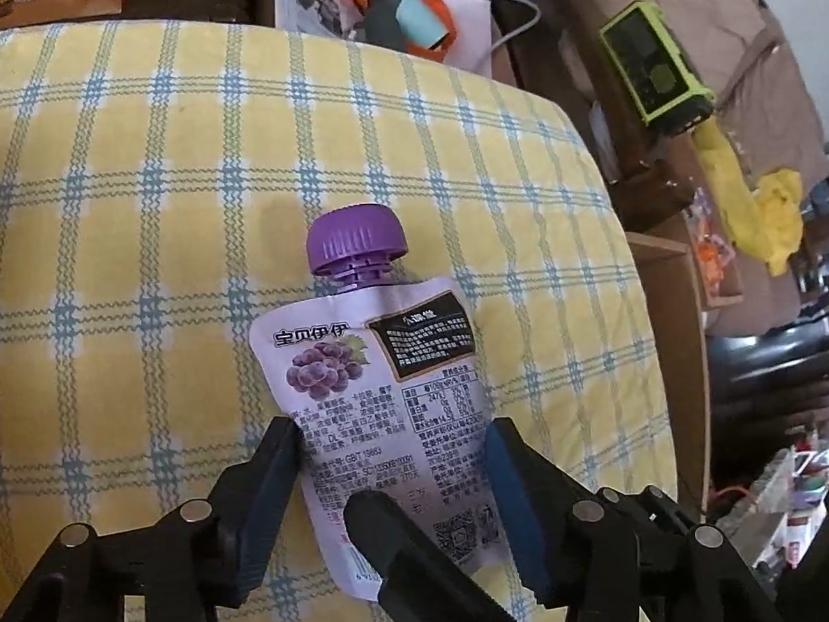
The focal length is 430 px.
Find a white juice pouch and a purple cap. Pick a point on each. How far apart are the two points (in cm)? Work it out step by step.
White juice pouch: pixel (373, 398), depth: about 11.9 cm
Purple cap: pixel (356, 237), depth: about 12.4 cm
Difference in the image plane: about 4.6 cm
Depth difference = 12.4 - 11.9 = 0.5 cm
Straight-line distance = sqrt(difference in the image plane^2 + depth difference^2) = sqrt(4.6^2 + 0.5^2) = 4.6 cm
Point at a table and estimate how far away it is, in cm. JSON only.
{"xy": [464, 162], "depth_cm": 19.4}
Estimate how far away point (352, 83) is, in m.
0.177
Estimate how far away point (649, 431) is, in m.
0.205
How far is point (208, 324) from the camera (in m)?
0.126
